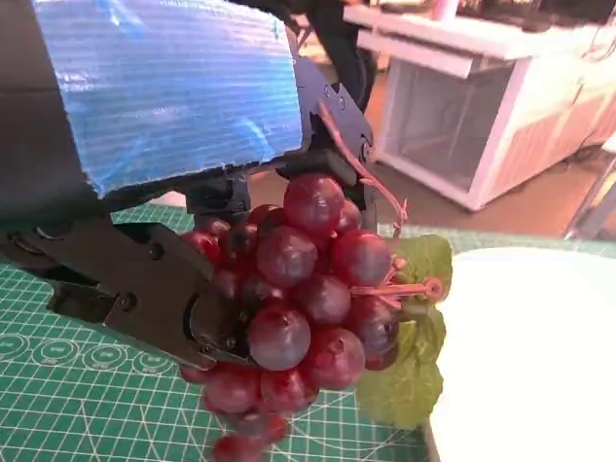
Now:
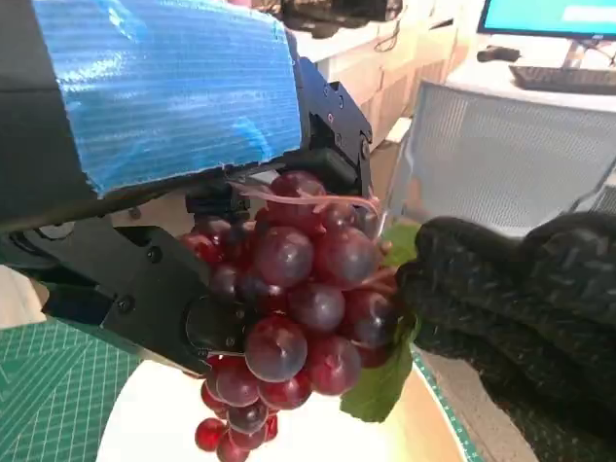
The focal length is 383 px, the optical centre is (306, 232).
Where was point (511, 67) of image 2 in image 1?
out of view
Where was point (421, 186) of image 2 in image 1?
out of view
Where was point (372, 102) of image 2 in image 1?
[558, 118]
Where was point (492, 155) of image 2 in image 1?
out of view
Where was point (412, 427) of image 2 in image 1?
out of view
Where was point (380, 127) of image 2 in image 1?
[556, 148]
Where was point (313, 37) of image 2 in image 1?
[520, 31]
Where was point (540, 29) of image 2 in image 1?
out of view
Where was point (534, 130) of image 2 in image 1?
out of view
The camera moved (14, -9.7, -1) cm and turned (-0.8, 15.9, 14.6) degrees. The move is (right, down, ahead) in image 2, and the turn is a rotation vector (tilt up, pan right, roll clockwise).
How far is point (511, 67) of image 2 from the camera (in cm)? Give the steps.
In image 1: out of view, so can't triangulate
Depth ~ 109.8 cm
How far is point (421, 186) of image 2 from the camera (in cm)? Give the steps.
In image 1: out of view, so can't triangulate
Depth ~ 104.3 cm
